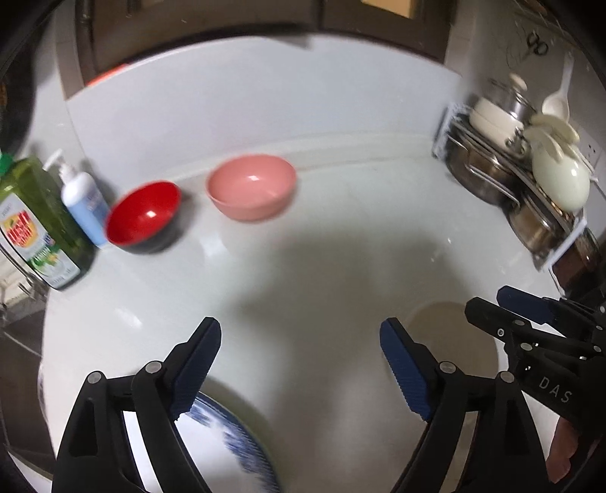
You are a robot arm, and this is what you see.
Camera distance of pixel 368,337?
~22.5cm

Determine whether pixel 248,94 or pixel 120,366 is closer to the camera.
pixel 120,366

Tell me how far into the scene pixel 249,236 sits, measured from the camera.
~30.0cm

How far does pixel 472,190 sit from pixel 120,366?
~67.8cm

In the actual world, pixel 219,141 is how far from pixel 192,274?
~20.1cm

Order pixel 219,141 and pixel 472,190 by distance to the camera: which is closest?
pixel 219,141

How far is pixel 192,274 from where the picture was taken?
~26.2cm

